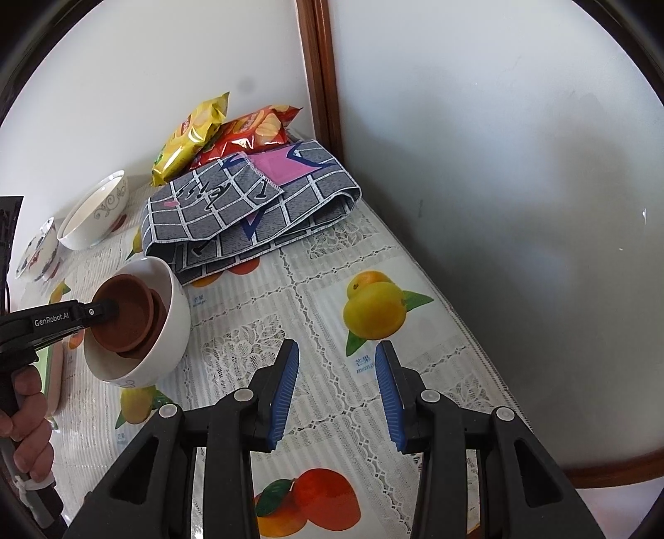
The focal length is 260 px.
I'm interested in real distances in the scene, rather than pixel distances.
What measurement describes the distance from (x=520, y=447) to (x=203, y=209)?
33.8 centimetres

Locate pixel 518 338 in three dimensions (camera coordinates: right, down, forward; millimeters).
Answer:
(247, 77, 278)

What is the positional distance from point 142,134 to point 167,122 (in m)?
0.065

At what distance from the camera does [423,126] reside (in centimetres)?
29.4

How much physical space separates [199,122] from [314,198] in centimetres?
26.5

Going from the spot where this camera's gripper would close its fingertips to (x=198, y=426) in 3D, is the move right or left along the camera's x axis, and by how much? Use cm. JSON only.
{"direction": "left", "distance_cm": 4.6}

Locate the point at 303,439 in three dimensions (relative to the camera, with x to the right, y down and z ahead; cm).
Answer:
(-2.4, 11.1, 15.6)

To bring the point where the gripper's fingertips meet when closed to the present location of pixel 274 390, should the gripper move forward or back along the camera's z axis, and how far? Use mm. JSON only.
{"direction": "back", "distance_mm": 49}

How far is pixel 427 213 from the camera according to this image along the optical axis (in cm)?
38.0

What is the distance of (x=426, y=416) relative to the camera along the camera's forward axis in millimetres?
71

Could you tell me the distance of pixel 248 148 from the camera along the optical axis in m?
0.338

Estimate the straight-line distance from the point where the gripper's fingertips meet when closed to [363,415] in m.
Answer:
0.069

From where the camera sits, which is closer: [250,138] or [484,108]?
[484,108]

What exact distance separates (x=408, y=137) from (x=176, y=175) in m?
0.411

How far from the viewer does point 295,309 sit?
21.7cm

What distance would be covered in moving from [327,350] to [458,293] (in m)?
0.279

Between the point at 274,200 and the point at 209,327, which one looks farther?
the point at 274,200

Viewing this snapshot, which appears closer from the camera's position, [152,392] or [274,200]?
[152,392]

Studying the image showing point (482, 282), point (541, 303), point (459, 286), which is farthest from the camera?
point (459, 286)

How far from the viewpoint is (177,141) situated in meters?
0.326

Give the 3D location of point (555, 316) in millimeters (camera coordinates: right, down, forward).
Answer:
(248, 38, 210)

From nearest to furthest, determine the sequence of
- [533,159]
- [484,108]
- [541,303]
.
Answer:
[533,159] → [484,108] → [541,303]

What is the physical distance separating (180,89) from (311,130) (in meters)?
0.331

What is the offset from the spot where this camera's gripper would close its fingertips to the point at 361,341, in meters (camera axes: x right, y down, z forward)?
(0.018, 0.010, 0.068)

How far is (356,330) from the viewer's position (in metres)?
0.202

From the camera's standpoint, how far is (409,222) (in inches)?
17.29

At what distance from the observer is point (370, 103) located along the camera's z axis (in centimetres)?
36.9
